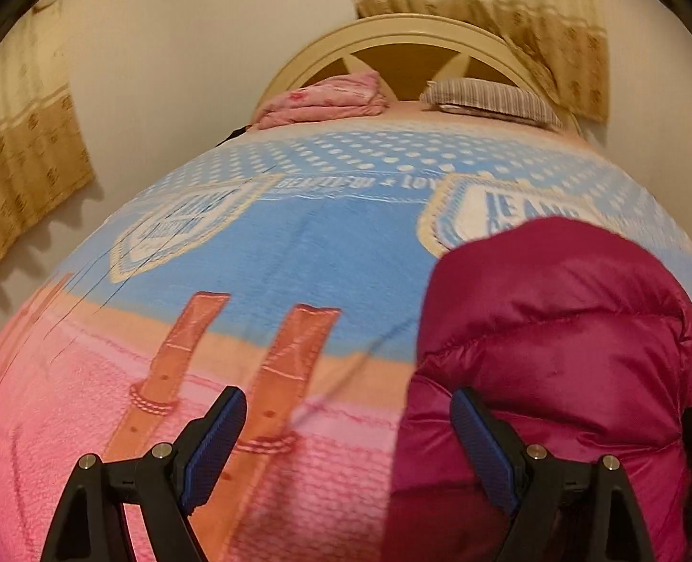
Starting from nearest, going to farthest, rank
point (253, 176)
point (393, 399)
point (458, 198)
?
point (393, 399) < point (458, 198) < point (253, 176)

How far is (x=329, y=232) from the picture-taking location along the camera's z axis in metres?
0.34

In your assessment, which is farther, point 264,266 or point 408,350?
point 264,266

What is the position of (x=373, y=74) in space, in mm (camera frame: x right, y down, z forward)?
(141, -1080, 1252)

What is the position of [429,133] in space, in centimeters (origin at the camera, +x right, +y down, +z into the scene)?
(22.7, -41.1, 71.8)

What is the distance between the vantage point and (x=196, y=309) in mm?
269

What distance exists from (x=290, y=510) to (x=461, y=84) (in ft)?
4.66

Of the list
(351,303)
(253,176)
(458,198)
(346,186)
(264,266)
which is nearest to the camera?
(351,303)

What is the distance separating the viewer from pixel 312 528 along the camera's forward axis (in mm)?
118

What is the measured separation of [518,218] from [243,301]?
346mm

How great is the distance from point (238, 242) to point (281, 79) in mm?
1600

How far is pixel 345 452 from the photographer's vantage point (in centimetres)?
15.3

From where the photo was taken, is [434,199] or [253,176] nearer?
[434,199]

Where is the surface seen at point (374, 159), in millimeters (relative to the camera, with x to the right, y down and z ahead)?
(55, -242, 548)

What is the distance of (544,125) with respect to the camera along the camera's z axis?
36.33 inches

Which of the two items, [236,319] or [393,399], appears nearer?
[393,399]

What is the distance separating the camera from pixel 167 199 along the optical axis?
0.58 m

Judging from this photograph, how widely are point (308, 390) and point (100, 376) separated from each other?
22.8 centimetres

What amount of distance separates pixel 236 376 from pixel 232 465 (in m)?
0.07

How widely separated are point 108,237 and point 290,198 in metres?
0.45

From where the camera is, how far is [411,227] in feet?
1.09

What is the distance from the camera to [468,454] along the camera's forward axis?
0.268ft

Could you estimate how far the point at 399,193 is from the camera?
1.330ft
